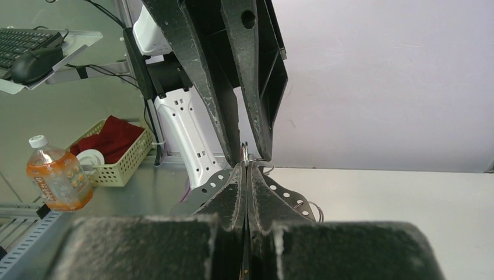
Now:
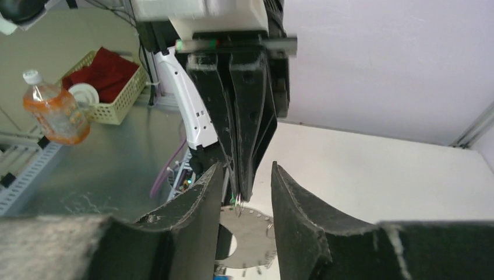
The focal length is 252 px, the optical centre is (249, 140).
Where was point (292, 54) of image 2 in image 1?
moved
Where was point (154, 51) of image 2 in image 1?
[152, 97]
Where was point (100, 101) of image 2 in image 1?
[105, 164]
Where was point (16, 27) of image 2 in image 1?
[22, 87]
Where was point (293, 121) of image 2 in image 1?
[305, 166]
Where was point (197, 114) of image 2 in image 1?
[198, 155]
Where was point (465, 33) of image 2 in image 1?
[463, 52]
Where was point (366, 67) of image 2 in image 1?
[371, 99]
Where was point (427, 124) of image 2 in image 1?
[452, 152]
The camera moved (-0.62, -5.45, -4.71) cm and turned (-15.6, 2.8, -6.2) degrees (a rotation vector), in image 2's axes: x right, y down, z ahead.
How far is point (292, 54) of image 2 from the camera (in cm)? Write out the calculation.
Same point in image 1: it moved, so can't triangulate
Depth by eye ≈ 15.9 cm
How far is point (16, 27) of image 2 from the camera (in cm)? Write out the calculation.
Same point in image 1: (22, 87)
Lens distortion: small
With the camera's turn undone = (22, 87) rotated by (15.6, -2.8, 6.2) degrees = (-19, -27)
Disparity in y = -27 - 27 = -54 px
Pixels from centre = -27 - 140 = -167 px
Depth = (focal length · move down - pixels from centre · move ahead) / disparity = (252 · (-5.45) - (-167) · (-4.71)) / (-54) = (-1373.4 - 786.57) / (-54) = -2159.97 / (-54) = 40.0 cm
